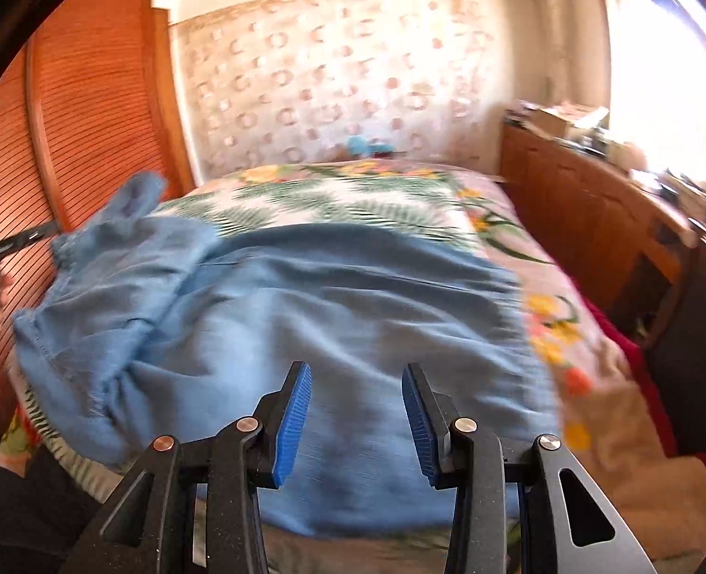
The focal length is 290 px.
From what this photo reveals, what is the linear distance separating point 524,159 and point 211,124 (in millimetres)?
2199

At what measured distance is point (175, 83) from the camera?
153.3cm

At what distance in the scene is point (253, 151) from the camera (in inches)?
75.83

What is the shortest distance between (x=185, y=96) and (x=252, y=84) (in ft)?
1.90

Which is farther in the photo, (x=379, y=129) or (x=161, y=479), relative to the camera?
(x=379, y=129)

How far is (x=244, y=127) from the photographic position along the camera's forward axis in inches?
71.36

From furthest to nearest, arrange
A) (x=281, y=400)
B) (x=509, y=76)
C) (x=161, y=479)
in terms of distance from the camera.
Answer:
(x=509, y=76), (x=281, y=400), (x=161, y=479)

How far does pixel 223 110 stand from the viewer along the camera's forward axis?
1720mm

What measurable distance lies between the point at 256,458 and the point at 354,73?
2108mm

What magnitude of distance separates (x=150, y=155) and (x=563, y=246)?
6.566ft

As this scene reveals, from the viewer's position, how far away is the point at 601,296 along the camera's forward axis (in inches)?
35.24

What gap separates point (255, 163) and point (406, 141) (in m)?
1.11

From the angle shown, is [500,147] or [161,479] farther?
[500,147]

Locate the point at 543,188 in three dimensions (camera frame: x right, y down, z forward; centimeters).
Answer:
(104.5, -55.3, 129.5)

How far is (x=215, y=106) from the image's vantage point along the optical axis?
1.70 m

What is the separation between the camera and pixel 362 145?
188.6 cm

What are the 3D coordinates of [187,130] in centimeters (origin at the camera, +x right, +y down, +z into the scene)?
(-130.4, -125.0, 179.0)

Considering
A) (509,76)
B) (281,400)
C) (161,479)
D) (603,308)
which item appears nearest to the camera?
(161,479)

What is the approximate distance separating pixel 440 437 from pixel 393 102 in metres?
2.08

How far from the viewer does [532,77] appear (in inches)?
55.01

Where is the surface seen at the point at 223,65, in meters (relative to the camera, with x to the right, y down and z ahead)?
(-0.926, -1.604, 1.494)

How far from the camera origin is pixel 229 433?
70 mm

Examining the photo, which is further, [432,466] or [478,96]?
[478,96]
